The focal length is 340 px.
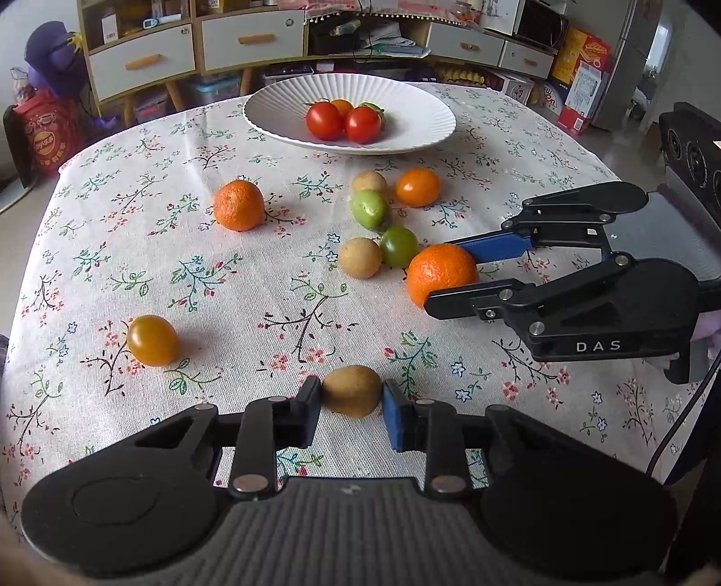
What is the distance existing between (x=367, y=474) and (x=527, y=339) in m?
0.09

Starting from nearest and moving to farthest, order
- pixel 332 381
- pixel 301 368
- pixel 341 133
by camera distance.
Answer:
pixel 332 381 < pixel 301 368 < pixel 341 133

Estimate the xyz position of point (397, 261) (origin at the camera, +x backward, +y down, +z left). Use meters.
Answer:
(-0.209, -0.030, -0.030)

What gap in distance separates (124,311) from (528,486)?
0.739ft

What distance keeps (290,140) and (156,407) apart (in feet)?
0.67

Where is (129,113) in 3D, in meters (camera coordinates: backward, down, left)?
(-0.845, -0.691, 0.783)

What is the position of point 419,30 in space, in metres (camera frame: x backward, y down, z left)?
(-1.026, -1.163, -0.289)

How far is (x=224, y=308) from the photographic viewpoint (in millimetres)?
192

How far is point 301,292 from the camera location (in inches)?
8.04

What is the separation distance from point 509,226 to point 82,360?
0.897 ft

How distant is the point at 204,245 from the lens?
21.9cm

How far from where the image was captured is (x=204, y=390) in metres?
0.16

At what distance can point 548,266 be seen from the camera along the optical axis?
0.24m

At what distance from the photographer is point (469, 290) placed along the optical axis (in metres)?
0.16

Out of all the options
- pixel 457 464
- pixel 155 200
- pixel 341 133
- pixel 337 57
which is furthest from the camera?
pixel 337 57

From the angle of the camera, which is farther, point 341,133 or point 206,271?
point 341,133

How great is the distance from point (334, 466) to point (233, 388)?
6.5cm

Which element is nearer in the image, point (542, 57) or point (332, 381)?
point (332, 381)

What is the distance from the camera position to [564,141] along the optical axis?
41.8cm

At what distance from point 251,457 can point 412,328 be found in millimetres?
141

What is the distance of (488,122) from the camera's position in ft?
1.34

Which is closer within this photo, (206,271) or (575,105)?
(206,271)

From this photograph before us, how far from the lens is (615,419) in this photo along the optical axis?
0.539 ft
